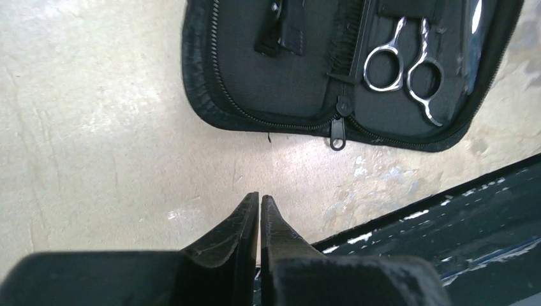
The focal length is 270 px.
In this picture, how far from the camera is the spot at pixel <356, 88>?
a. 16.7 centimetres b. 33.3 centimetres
a. 16.7 centimetres

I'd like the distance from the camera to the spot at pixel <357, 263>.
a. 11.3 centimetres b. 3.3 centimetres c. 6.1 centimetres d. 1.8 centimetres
b. 3.3 centimetres

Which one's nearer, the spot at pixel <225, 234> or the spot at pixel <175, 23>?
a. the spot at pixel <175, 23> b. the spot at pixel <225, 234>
b. the spot at pixel <225, 234>

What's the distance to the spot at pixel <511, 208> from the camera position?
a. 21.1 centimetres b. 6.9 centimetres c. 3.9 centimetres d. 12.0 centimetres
a. 21.1 centimetres

